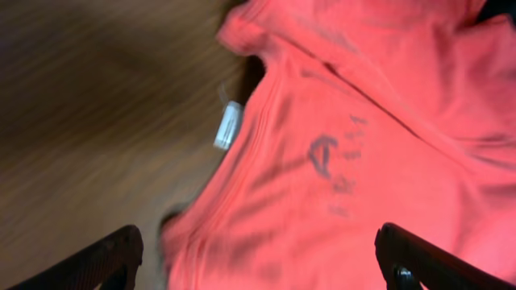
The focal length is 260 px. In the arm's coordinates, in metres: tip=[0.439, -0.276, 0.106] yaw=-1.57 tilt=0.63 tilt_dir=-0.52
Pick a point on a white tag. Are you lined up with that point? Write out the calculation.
White tag: at (228, 125)
Going straight down, the gripper lands at: (209, 201)
Gap right in the picture ≈ 0.013 m
Gap up in the picture ≈ 0.058 m
Picture right, in the arm's axes = (cos(yaw), sin(yaw)) = (cos(-1.57), sin(-1.57)) = (0.001, -1.000)
Picture up, in the arm's axes = (-sin(yaw), cos(yaw)) = (1.000, 0.001)
Move = gap right * picture right + gap up * picture up = 0.013 * (0.001, -1.000) + 0.058 * (1.000, 0.001) = (0.058, -0.013) m
Goal = tip + move = (0.439, -0.276) + (0.058, -0.013) = (0.497, -0.289) m
Length of the move = sqrt(0.058^2 + (-0.013)^2) = 0.059 m
Lined up (within 0.02 m)? 0.059 >= 0.02, so no
